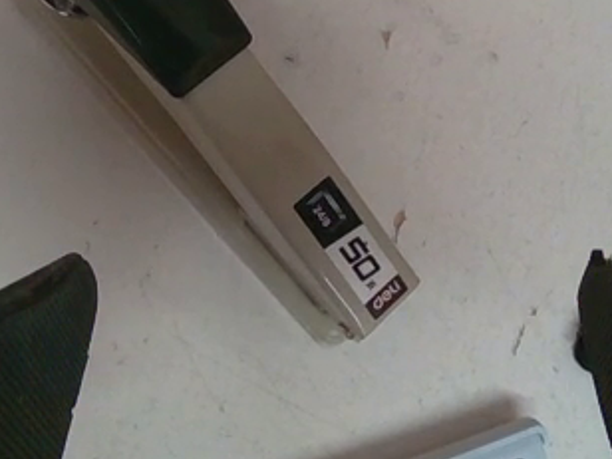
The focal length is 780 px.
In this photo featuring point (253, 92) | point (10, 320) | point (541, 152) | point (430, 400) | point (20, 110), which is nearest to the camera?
point (10, 320)

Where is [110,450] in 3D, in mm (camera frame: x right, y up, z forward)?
(-54, -60, 222)

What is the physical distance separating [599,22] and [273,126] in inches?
6.07

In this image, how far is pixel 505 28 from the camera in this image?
0.888 ft

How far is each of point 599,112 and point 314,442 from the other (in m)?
0.154

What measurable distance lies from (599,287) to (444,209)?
11.9cm

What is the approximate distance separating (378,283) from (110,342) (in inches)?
3.05

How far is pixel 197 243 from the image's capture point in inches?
9.21

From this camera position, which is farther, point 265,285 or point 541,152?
point 541,152

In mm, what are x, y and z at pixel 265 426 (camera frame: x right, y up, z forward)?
(-12, -57, 234)

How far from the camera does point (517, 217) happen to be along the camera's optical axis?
10.39 inches

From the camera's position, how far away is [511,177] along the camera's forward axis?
10.42 inches

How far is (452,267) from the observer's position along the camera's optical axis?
25.5 cm

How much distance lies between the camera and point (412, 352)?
24.8 cm

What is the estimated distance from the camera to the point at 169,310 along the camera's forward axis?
9.05 inches

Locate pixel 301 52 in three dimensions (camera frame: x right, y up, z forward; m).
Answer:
(-0.002, 0.057, 0.249)

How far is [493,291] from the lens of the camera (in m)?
0.259

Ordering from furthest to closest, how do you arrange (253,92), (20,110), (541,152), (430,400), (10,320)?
(541,152) > (430,400) > (20,110) > (253,92) > (10,320)

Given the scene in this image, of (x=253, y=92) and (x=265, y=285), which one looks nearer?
(x=253, y=92)

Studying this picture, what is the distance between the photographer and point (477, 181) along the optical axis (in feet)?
0.858

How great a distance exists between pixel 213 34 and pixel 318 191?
47 millimetres

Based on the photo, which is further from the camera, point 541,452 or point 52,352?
point 541,452

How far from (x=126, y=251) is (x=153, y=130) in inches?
1.42
